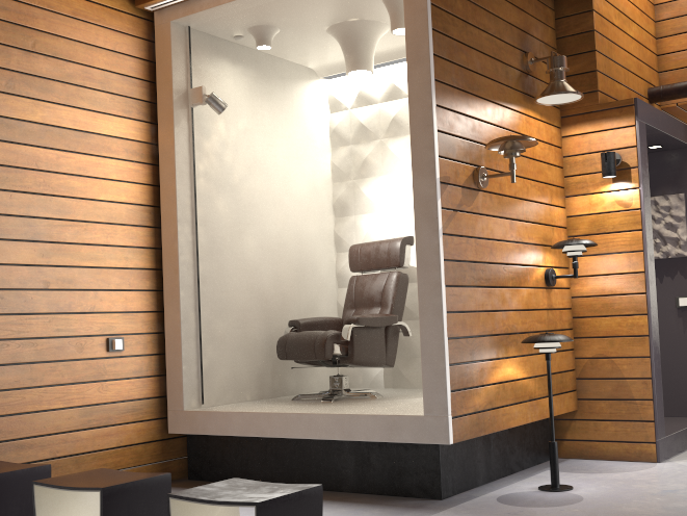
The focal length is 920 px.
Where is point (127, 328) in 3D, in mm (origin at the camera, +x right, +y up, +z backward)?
(-1315, -428, -5617)

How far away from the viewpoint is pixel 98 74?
560cm

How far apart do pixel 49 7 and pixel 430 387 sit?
307 centimetres

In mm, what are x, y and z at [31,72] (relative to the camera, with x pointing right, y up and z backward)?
(-1748, 1040, -5211)

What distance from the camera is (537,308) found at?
5613 millimetres

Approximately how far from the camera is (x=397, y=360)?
22.3ft

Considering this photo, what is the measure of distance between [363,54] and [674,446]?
3277mm

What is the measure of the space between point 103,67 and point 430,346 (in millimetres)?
2669

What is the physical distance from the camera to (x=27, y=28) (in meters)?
5.22

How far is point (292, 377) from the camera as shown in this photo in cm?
658

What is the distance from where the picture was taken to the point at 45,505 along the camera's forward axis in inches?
143

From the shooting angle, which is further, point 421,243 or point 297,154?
point 297,154

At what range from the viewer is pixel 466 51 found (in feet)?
16.7

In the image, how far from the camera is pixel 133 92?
19.1 feet

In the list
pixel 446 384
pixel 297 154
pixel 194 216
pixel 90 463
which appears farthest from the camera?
pixel 297 154

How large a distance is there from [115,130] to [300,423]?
2.13 m

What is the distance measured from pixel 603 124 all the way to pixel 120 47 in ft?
10.2

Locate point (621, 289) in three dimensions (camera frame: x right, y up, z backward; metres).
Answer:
(1.78, -0.20, -5.87)

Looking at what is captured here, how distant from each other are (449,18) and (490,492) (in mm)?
2578

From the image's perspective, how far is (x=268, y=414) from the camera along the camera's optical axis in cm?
530

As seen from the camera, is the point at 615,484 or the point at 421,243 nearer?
the point at 421,243

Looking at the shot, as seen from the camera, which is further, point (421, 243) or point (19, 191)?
point (19, 191)

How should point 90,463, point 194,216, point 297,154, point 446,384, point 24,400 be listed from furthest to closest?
point 297,154
point 194,216
point 90,463
point 24,400
point 446,384
